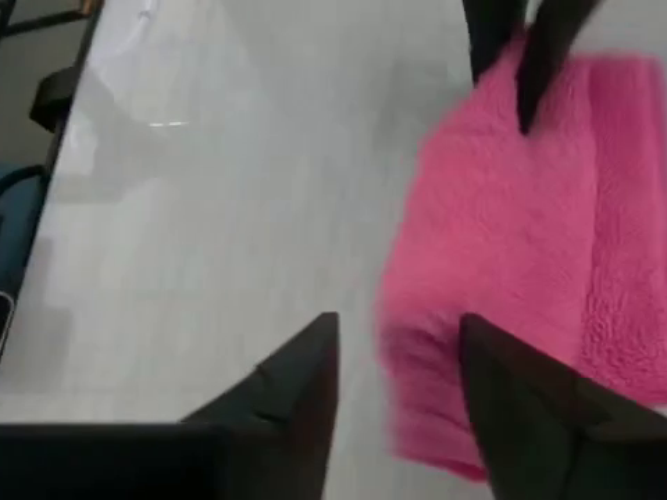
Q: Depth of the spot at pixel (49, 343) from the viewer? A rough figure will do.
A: 222 millimetres
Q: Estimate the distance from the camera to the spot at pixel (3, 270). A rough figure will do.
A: 237 millimetres
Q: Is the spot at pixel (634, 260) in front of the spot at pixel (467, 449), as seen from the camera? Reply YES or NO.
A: NO
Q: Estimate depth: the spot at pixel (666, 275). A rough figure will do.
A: 142 millimetres
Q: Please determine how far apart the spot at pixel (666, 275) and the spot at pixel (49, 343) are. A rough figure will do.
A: 262 millimetres
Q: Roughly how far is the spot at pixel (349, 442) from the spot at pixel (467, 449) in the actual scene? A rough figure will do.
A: 57 millimetres
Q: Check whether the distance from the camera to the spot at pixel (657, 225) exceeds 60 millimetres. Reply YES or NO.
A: YES
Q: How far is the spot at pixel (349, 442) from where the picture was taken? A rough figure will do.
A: 161 millimetres
